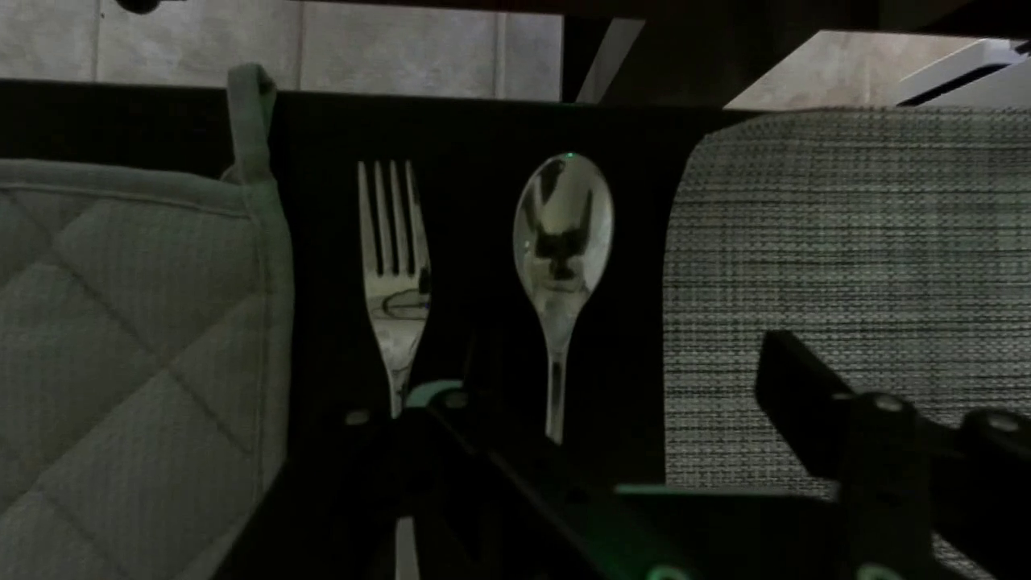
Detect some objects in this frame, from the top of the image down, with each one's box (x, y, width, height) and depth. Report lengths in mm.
1. white quilted pot holder: [0, 64, 293, 516], 194 mm
2. gray woven placemat: [664, 109, 367, 385], 212 mm
3. silver spoon: [513, 153, 101, 291], 196 mm
4. silver fork: [358, 160, 72, 420], 200 mm

